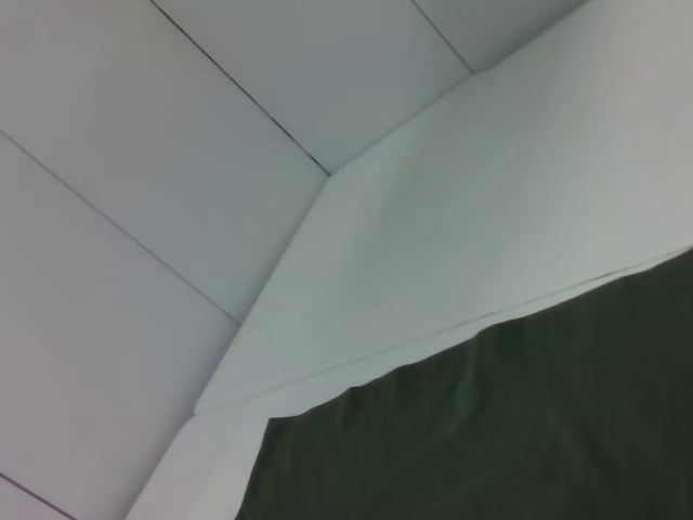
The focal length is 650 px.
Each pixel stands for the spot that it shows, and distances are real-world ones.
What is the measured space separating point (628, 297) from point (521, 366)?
9.1cm

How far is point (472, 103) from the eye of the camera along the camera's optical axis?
100.2 cm

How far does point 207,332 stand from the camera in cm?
110.1

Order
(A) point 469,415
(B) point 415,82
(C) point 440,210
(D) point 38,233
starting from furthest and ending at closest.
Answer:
1. (B) point 415,82
2. (D) point 38,233
3. (C) point 440,210
4. (A) point 469,415

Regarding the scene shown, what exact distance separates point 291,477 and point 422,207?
15.47 inches

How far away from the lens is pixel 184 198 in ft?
3.758

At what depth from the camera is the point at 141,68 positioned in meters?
1.151

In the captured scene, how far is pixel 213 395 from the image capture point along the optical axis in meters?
0.995

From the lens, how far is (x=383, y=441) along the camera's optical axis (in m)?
0.559

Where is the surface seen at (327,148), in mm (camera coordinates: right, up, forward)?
(-50, 229, 1315)

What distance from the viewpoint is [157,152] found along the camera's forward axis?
3.722 ft

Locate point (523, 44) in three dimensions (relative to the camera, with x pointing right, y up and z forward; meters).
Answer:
(0.262, 0.335, 1.015)

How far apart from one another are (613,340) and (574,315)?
0.052 meters

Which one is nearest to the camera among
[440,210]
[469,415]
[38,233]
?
[469,415]

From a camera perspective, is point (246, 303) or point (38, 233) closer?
point (38, 233)

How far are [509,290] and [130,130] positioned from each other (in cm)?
78.1

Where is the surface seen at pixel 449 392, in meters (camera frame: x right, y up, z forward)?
(0.080, -0.106, 0.537)

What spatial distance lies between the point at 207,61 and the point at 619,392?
1048 millimetres

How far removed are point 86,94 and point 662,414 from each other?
3.267 ft

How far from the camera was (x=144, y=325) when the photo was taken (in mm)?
1039

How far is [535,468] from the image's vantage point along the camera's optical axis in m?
0.412

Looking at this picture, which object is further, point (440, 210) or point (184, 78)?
point (184, 78)
